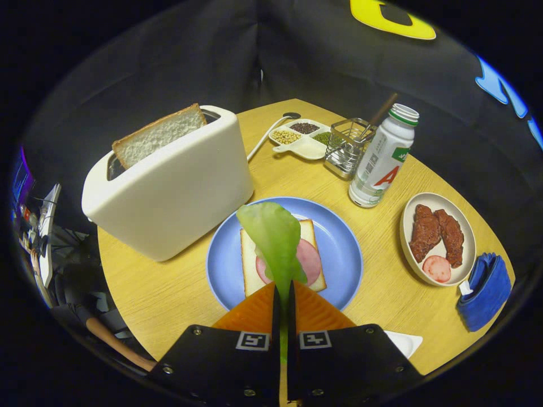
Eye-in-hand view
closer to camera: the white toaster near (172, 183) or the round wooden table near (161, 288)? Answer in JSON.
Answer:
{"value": "white toaster"}
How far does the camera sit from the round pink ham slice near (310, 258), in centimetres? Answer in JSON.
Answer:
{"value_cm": 21.9}
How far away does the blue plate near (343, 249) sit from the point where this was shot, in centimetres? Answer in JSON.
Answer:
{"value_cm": 23.5}
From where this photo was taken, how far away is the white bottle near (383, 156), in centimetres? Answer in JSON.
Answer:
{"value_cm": 20.1}
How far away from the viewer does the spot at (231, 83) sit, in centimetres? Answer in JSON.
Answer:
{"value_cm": 66.1}
